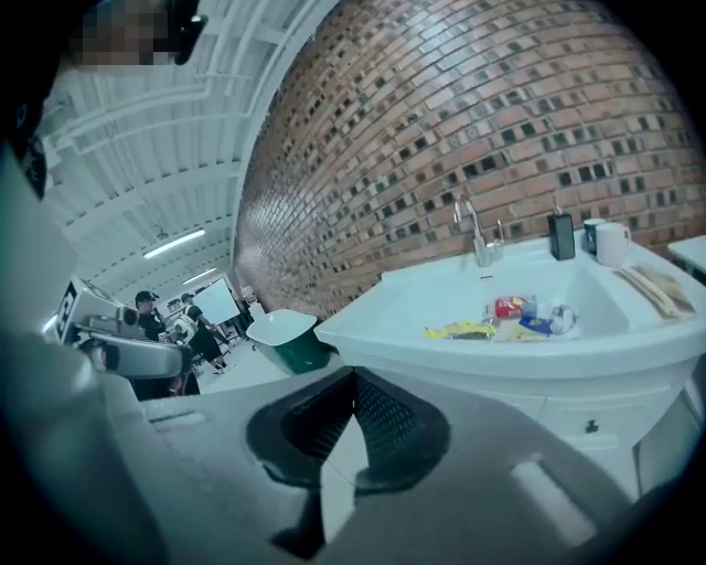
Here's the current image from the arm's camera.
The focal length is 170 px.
Question: Estimate the camera's range to point column 452, row 354. In feet, please. Answer in JSON.
Answer: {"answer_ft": 0.8}

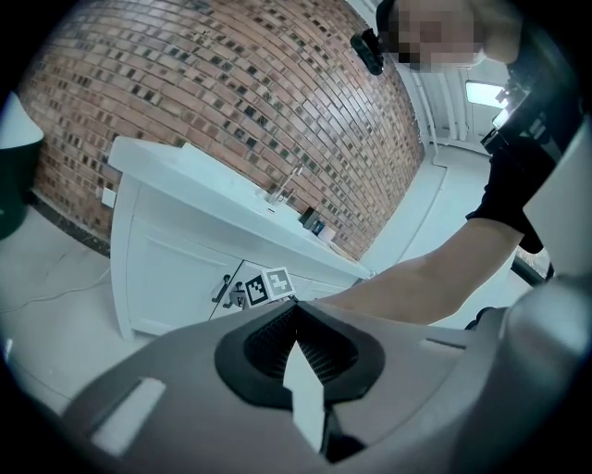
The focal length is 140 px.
Question: Estimate the camera's range to point column 343, row 286. In feet, please. Answer in JSON.
Answer: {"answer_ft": 2.3}

